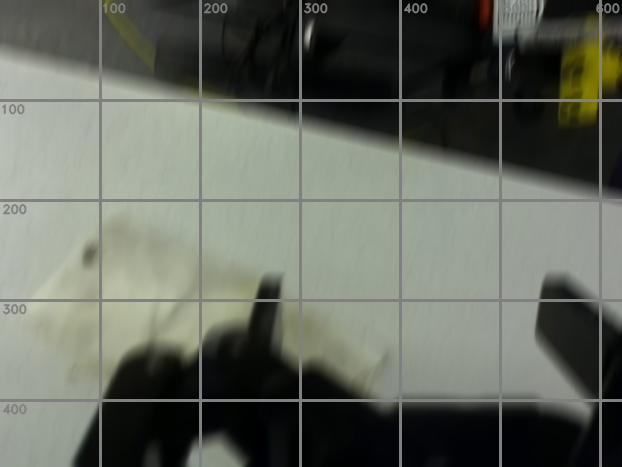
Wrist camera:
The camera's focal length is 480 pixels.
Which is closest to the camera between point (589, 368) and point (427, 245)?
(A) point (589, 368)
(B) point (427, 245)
(A)
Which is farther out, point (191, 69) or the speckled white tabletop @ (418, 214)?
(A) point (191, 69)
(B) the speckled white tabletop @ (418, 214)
(A)
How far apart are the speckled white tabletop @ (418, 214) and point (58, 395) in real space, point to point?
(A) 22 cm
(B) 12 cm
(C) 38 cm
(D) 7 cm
(C)
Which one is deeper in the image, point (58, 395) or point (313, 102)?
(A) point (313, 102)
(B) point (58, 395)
(A)
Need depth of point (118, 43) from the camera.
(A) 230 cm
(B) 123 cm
(B)
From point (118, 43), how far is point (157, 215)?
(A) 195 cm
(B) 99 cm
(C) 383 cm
(B)
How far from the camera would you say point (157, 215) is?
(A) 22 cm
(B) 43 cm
(B)
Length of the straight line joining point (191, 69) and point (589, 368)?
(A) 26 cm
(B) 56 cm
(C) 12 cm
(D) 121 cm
(D)
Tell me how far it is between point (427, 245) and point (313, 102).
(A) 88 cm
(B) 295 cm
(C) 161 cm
(A)
